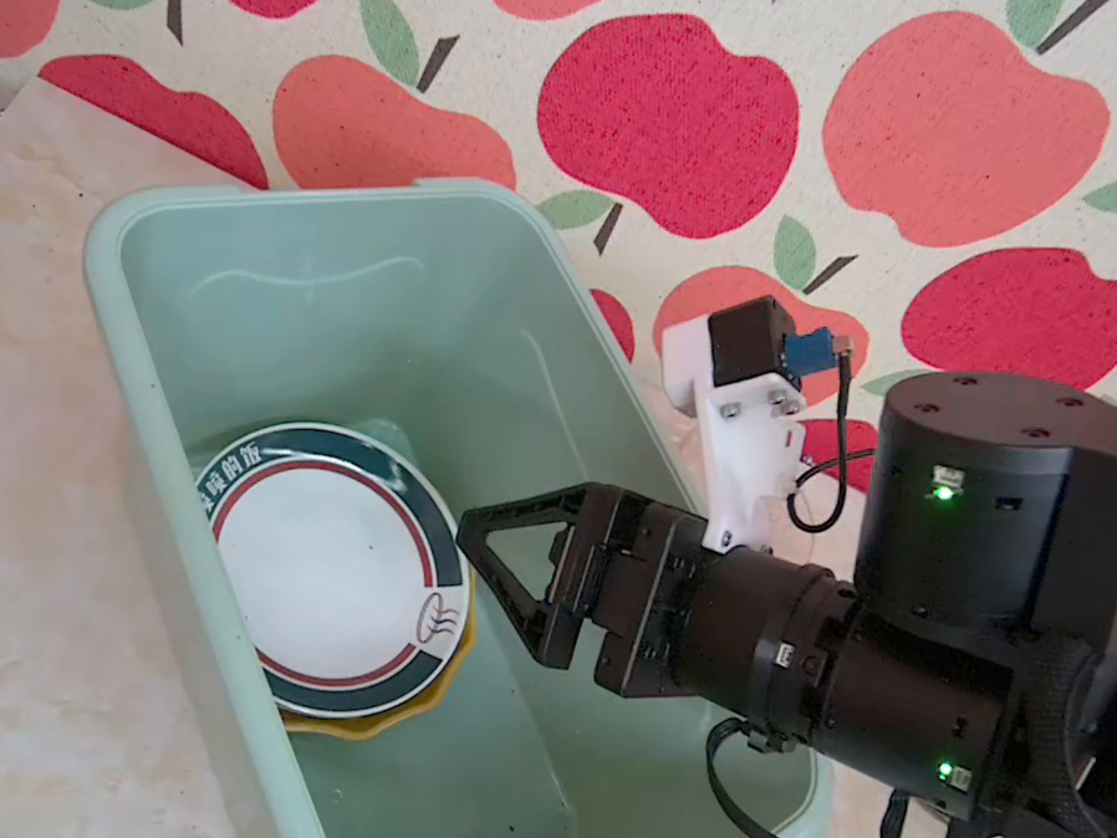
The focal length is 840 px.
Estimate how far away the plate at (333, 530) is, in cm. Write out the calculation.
Real size: about 18.3 cm
Edge pixels: (293, 422), (398, 707)
Size in the image = sqrt((398 - 293)^2 + (707 - 422)^2) = 304 px
Distance = focal length * real size / size in the image = 840 * 18.3 / 304 = 50.6 cm
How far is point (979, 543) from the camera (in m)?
0.223
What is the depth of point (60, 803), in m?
0.428
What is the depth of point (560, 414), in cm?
48.6
